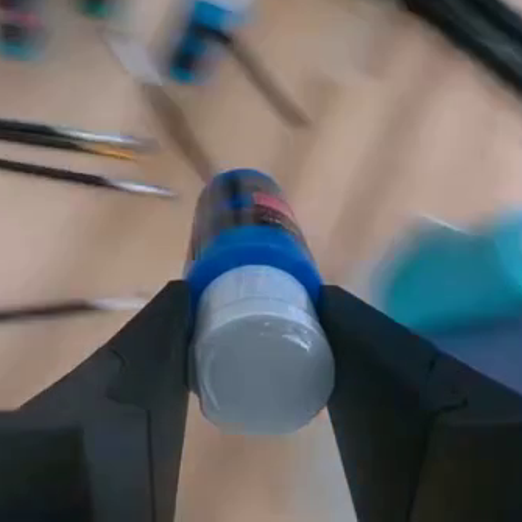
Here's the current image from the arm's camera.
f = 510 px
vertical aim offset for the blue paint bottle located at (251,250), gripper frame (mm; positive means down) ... -19
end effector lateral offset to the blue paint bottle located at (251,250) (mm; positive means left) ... 3
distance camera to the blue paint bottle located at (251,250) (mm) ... 102
